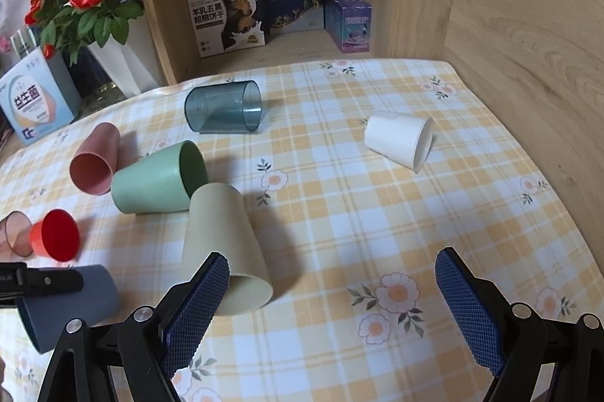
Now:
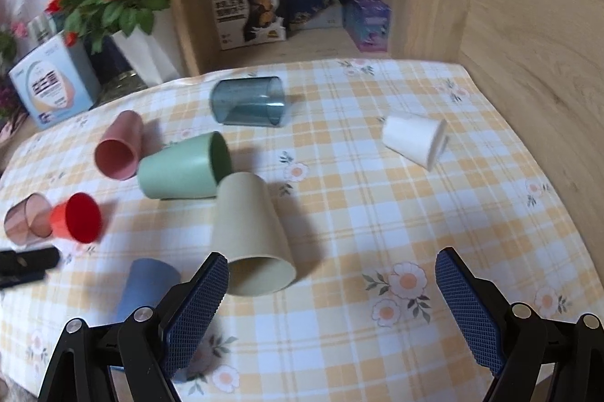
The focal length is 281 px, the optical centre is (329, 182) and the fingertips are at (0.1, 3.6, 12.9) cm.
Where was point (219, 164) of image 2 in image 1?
[192, 174]
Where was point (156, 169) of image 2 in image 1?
[130, 182]
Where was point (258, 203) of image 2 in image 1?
[232, 215]
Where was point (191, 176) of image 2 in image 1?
[164, 189]
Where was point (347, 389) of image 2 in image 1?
out of view
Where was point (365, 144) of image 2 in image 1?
[347, 148]
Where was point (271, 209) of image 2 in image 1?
[246, 222]
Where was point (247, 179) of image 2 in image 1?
[221, 190]
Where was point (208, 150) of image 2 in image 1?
[178, 159]
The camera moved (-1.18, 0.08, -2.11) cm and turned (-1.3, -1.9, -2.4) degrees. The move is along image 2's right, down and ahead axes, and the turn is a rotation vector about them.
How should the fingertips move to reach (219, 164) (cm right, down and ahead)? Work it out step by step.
Same point in image 1: (192, 174)
Lens distortion: too large to triangulate
Depth ≈ 30.5 cm
Right of the camera ≈ -12.7 cm
Down from the camera ≈ -2.1 cm
From the fingertips = (right, down, depth) - fingertips = (-12.7, -2.1, 30.5) - (0.1, 3.6, 12.9) = (-12.8, -5.7, 17.6) cm
Between the fingers? no
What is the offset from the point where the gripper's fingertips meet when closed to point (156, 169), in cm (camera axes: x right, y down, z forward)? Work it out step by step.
Same point in image 1: (130, 182)
Lens distortion: too large to triangulate
Depth ≈ 27.0 cm
Right of the camera ≈ -19.4 cm
Down from the camera ≈ -1.5 cm
From the fingertips = (right, down, depth) - fingertips = (-19.4, -1.5, 27.0) - (0.1, 3.6, 12.9) = (-19.5, -5.1, 14.1) cm
Between the fingers? no
